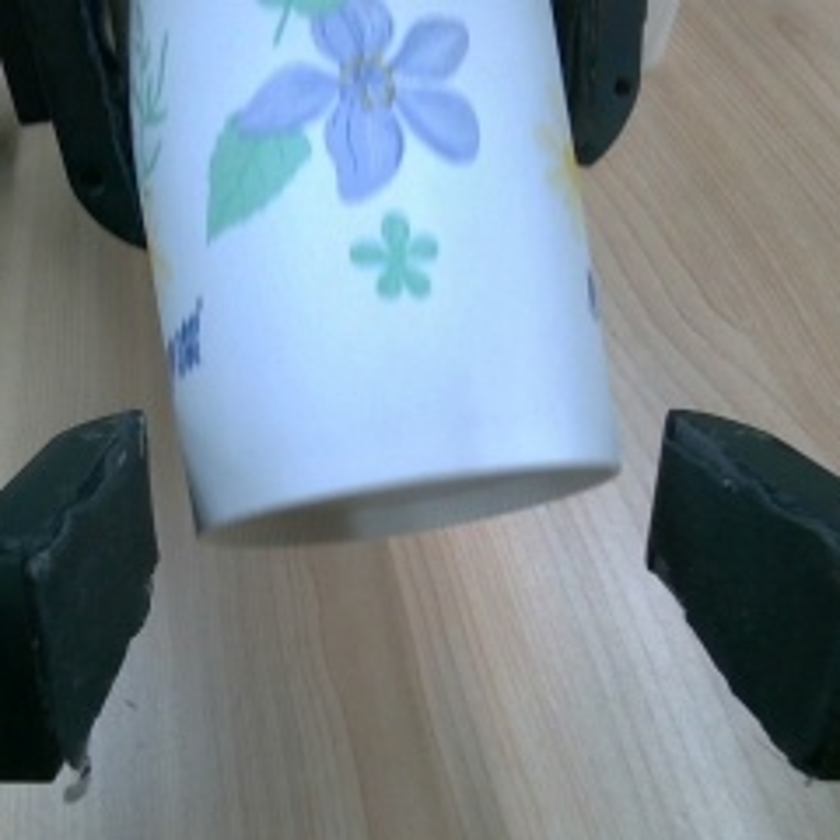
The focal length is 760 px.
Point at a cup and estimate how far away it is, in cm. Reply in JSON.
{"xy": [355, 152], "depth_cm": 8.5}
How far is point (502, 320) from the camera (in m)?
0.085
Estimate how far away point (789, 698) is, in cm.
7.4
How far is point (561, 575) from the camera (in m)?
0.195
